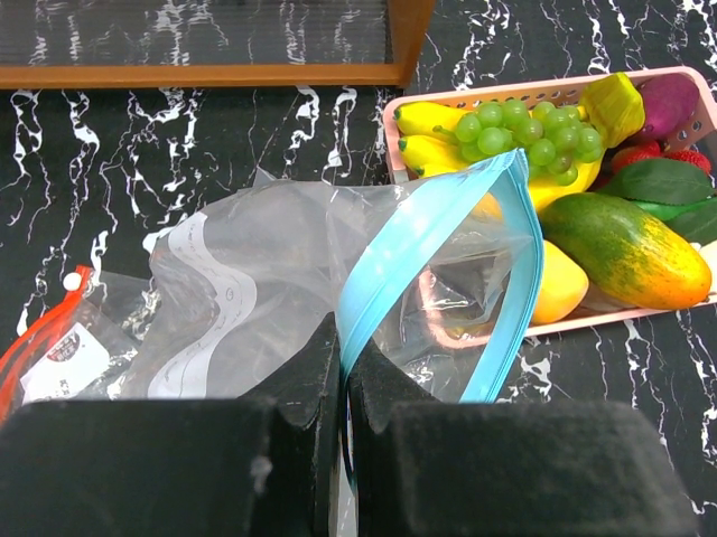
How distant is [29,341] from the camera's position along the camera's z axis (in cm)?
37.0

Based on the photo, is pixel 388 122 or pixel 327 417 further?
pixel 388 122

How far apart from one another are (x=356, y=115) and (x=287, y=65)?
0.279 feet

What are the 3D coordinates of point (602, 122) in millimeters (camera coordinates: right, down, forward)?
(197, -117, 340)

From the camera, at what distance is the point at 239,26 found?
46.8 centimetres

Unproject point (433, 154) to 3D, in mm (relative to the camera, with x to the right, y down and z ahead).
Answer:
(62, -87, 328)

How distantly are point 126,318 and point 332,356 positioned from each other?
34.2 cm

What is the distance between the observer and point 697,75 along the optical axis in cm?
38.7

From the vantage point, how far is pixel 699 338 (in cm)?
41.4

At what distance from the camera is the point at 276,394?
0.083 meters

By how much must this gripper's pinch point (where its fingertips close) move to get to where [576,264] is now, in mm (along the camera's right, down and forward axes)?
(169, -24, 175)

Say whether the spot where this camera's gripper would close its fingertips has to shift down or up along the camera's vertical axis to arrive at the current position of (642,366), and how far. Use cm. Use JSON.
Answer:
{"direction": "down", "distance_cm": 6.9}

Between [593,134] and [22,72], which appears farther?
[22,72]

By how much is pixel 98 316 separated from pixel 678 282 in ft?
1.486

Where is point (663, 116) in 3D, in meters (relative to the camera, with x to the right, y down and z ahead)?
(0.240, -0.118, 0.332)

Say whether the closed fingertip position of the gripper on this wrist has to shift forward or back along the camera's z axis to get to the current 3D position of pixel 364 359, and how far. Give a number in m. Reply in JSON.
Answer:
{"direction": "back", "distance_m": 0.046}

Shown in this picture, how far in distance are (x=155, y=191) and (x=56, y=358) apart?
0.169m

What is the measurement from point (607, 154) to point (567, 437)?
1.415ft

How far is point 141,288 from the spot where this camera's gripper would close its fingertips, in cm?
30.6

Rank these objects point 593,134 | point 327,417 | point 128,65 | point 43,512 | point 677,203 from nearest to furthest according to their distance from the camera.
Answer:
point 43,512 → point 327,417 → point 593,134 → point 677,203 → point 128,65

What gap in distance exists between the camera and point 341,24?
478mm

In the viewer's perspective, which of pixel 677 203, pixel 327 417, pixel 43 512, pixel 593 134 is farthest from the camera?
pixel 677 203

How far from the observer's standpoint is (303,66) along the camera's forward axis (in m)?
0.439

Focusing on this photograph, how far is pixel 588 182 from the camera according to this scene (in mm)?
367

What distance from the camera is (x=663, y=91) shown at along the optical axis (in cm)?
35.3

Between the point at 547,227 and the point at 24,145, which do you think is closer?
the point at 547,227

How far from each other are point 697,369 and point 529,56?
0.363m
